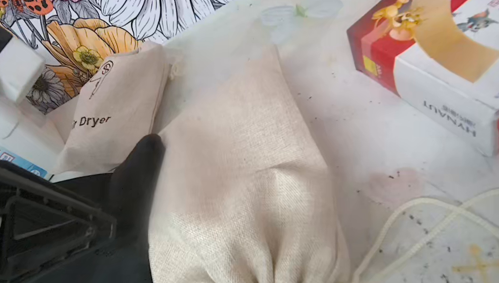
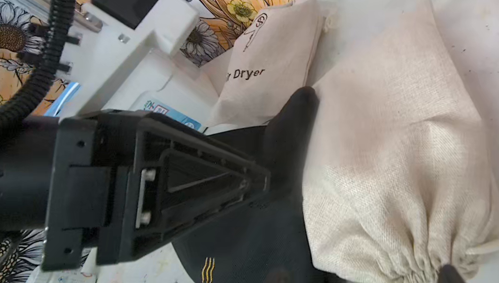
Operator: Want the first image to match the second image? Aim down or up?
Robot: down
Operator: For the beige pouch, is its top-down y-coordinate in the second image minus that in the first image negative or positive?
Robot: negative
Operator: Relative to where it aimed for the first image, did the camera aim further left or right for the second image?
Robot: left
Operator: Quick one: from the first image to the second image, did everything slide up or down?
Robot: up
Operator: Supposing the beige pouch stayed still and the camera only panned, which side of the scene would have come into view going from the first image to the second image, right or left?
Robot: left
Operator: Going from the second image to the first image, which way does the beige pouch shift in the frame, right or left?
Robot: left
